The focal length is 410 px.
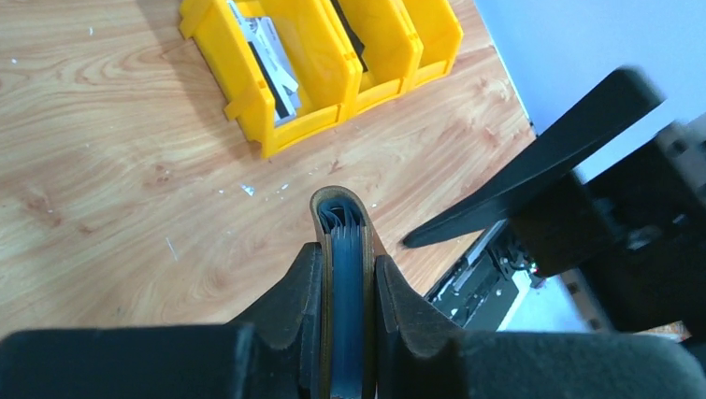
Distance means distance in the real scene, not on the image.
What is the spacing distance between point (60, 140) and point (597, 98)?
0.363 meters

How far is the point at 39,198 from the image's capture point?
300mm

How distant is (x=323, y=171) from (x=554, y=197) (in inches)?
11.83

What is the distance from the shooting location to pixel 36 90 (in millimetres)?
313

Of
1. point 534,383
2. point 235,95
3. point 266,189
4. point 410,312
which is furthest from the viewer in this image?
point 266,189

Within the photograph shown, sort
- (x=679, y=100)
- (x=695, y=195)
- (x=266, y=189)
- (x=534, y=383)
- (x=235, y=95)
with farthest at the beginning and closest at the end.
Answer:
(x=679, y=100)
(x=266, y=189)
(x=235, y=95)
(x=695, y=195)
(x=534, y=383)

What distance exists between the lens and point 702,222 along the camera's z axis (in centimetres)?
15.6

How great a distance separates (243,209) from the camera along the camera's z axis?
0.398 metres

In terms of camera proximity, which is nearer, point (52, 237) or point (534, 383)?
point (534, 383)

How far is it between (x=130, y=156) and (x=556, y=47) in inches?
31.73

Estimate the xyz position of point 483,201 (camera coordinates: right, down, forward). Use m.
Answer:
(0.059, 0.001, 0.181)

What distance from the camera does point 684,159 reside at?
161mm

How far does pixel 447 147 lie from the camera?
0.626 meters

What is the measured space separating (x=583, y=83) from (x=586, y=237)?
2.478 ft

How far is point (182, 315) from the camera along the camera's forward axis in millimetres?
343

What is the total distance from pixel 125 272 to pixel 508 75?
0.762 meters

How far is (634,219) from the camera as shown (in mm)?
179

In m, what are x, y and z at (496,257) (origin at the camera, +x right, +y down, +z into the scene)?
(0.226, 0.092, 0.635)

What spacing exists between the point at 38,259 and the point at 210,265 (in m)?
0.126

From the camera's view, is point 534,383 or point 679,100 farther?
point 679,100

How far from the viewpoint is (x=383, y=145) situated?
541 mm

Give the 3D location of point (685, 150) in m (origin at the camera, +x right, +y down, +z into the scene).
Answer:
(0.135, -0.020, 0.161)
